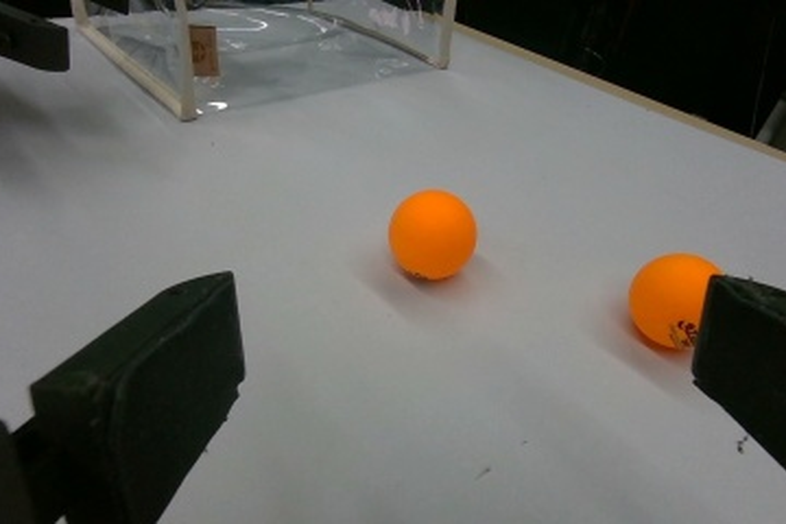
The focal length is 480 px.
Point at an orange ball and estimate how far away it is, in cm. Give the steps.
Pixel: (433, 223)
Edge pixels: (389, 234), (477, 234)
Apparent span = 477 - 389 = 88 px
Physical span ~ 3.8 cm
Depth = focal length * physical span / apparent span = 480 * 3.8 / 88 = 20.7 cm
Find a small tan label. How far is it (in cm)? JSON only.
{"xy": [204, 53], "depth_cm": 29.9}
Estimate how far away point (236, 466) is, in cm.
14.8
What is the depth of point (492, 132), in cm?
35.6
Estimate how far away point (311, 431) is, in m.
0.160
